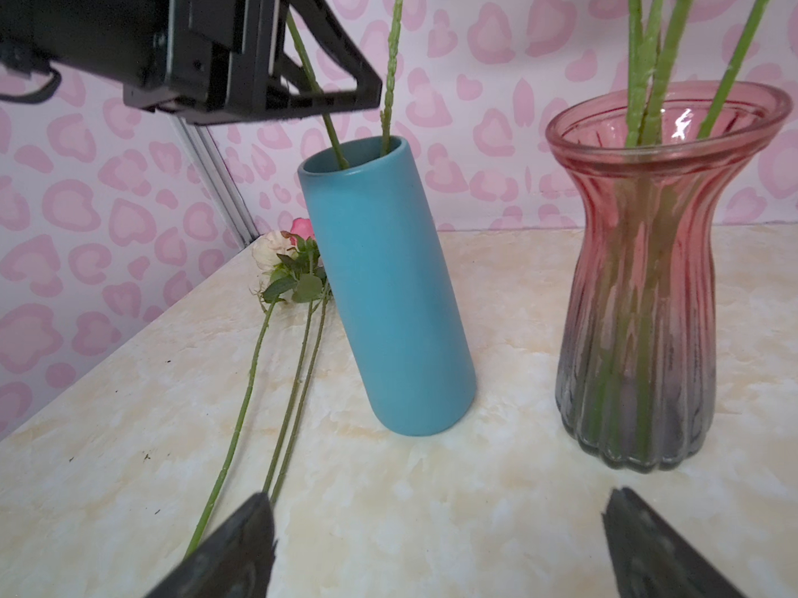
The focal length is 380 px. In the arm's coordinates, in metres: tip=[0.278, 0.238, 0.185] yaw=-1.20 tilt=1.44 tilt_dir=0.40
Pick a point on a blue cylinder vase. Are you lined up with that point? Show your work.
Blue cylinder vase: pixel (371, 217)
Going straight down, the gripper lands: below the image
Error right in the image ≈ -0.034 m
Error up in the image ≈ 0.160 m
Image right, in the arm's axes = (cos(yaw), sin(yaw)) = (cos(-1.20), sin(-1.20)) = (0.362, -0.932)
Image up, in the arm's axes = (-sin(yaw), cos(yaw)) = (0.932, 0.362)
Move = error right × image right + error up × image up = -0.034 × (0.362, -0.932) + 0.160 × (0.932, 0.362) = (0.137, 0.090) m
Goal = tip + move = (0.278, 0.238) + (0.137, 0.090) = (0.415, 0.328) m
Length of the move = √(0.137² + 0.090²) = 0.164 m
Lined up (within 0.02 m)? 0.164 ≥ 0.02, so no
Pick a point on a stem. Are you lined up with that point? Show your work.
Stem: pixel (205, 516)
Going straight down, the gripper lands: below the image
Error right in the image ≈ -0.230 m
Error up in the image ≈ 0.112 m
Image right, in the arm's axes = (cos(yaw), sin(yaw)) = (cos(-1.20), sin(-1.20)) = (0.362, -0.932)
Image up, in the arm's axes = (-sin(yaw), cos(yaw)) = (0.932, 0.362)
Move = error right × image right + error up × image up = -0.230 × (0.362, -0.932) + 0.112 × (0.932, 0.362) = (0.021, 0.255) m
Goal = tip + move = (0.278, 0.238) + (0.021, 0.255) = (0.299, 0.493) m
Length of the move = √(0.021² + 0.255²) = 0.256 m
Lined up (within 0.02 m)? 0.256 ≥ 0.02, so no
